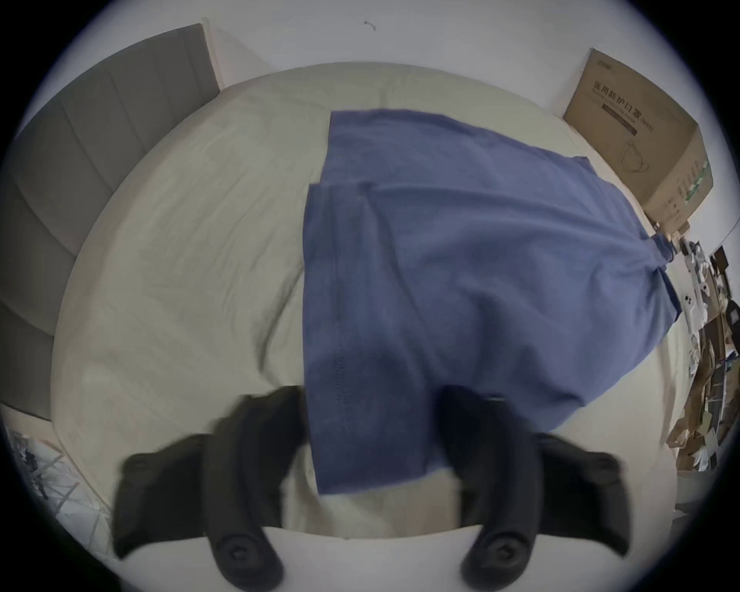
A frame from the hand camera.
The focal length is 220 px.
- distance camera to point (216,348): 4.1 inches
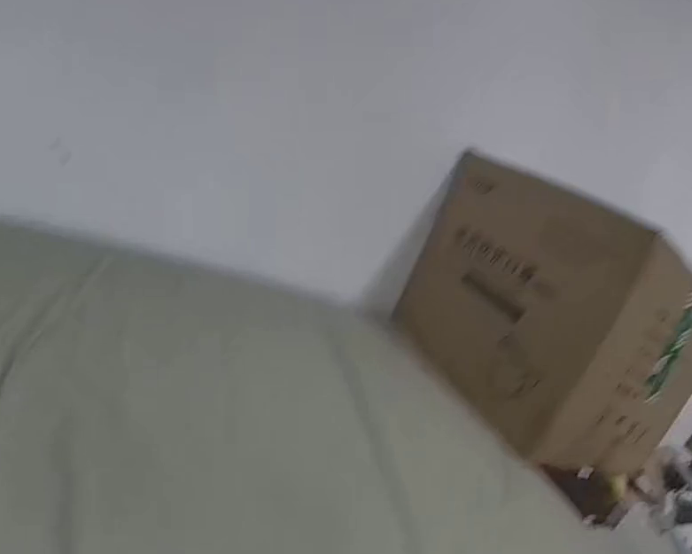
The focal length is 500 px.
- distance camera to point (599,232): 37.2 inches
